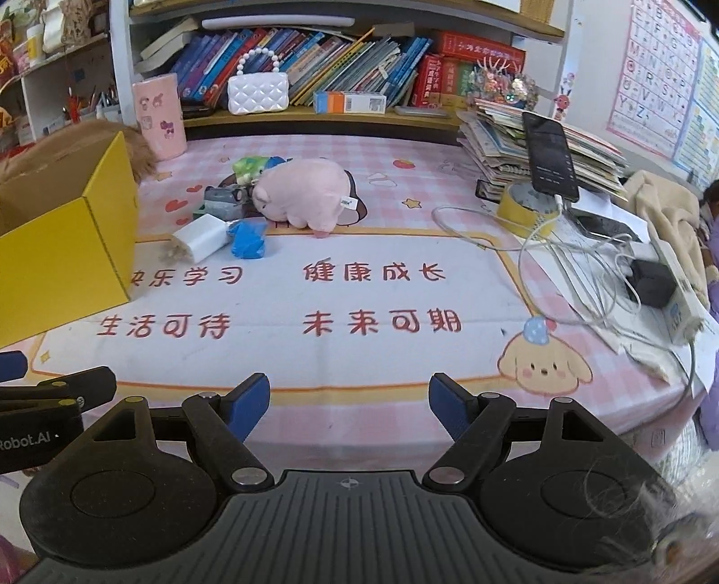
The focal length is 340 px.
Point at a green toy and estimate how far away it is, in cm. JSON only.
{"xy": [251, 166], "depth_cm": 38.9}
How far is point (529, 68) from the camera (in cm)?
56.7
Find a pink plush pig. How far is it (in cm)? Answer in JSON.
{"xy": [301, 195], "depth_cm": 32.2}
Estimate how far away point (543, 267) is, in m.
0.34
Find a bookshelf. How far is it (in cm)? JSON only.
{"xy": [341, 58], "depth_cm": 56.6}
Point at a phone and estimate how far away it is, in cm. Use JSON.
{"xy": [550, 157], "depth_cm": 38.1}
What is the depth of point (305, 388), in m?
0.23
